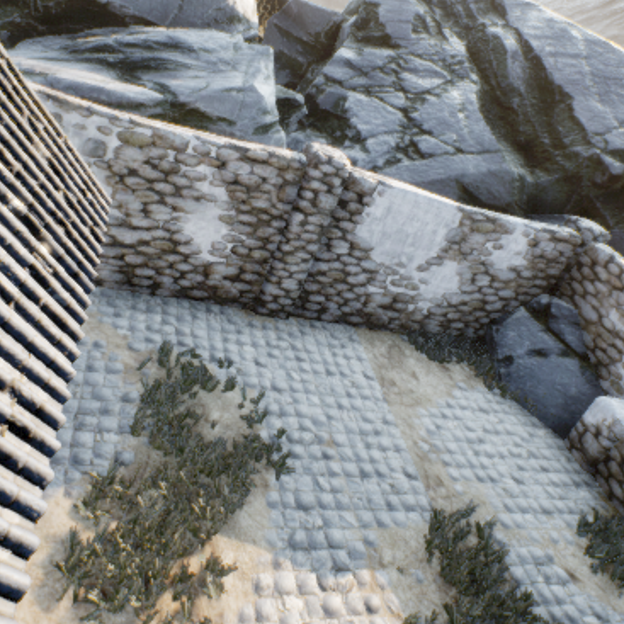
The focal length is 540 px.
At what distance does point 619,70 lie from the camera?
14.2 metres

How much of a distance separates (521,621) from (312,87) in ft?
40.7

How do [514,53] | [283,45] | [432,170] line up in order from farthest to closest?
[283,45], [514,53], [432,170]

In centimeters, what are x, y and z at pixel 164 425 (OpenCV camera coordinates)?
(-189, 139, 727)

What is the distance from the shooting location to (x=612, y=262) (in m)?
10.4

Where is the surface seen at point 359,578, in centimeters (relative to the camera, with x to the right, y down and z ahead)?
(55, 298, 672)

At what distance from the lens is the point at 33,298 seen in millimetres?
3551

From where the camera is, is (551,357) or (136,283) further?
(551,357)

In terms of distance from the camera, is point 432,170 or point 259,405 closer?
point 259,405

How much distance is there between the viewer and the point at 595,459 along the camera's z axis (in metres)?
9.68

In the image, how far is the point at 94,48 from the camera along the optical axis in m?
12.4

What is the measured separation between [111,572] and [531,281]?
360 inches

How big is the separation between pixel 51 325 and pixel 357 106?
11486mm

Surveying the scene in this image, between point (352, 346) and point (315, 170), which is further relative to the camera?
point (352, 346)

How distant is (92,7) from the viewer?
45.8ft

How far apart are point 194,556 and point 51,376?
3546 millimetres

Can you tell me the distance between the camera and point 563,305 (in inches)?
439

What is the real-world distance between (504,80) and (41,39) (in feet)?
41.3

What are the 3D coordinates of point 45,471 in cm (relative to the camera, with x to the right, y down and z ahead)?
(-138, 80, 299)

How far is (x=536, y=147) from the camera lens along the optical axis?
13.7 metres

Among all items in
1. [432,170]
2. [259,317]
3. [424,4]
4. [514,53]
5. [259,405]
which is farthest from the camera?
[424,4]

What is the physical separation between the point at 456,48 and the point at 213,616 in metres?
14.8

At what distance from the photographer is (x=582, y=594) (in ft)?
25.3
